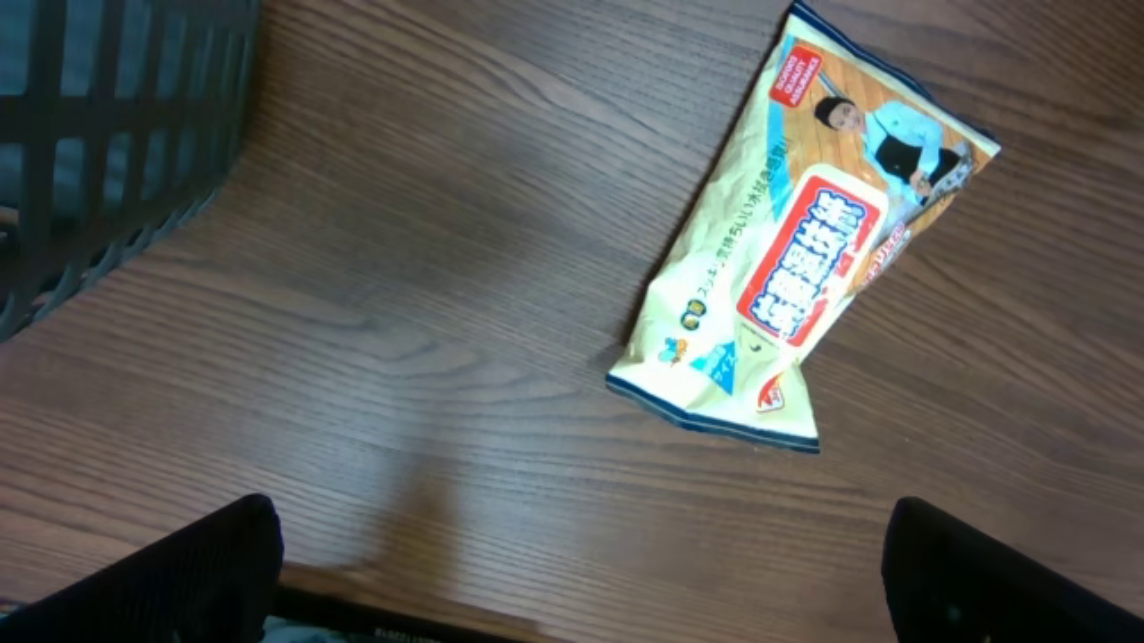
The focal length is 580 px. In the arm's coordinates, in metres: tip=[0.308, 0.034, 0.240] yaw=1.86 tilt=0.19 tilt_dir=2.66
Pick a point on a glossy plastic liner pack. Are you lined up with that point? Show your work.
Glossy plastic liner pack: pixel (848, 161)
Going straight down, the gripper lands at: (516, 245)
Gap right in the image ~ 0.172 m
Gap up in the image ~ 0.049 m
Image right, in the arm's axes = (cos(yaw), sin(yaw)) = (cos(1.86), sin(1.86)) = (-0.285, 0.958)
Image up, in the arm's axes = (-sin(yaw), cos(yaw)) = (-0.958, -0.285)
Move = gap right * image right + gap up * image up = 0.172 * (-0.285, 0.958) + 0.049 * (-0.958, -0.285) = (-0.096, 0.151) m
Goal = tip + move = (0.308, 0.034) + (-0.096, 0.151) = (0.212, 0.185) m
Length of the move = sqrt((-0.096)**2 + 0.151**2) = 0.179 m
Lined up (within 0.02 m)? 0.179 >= 0.02, so no
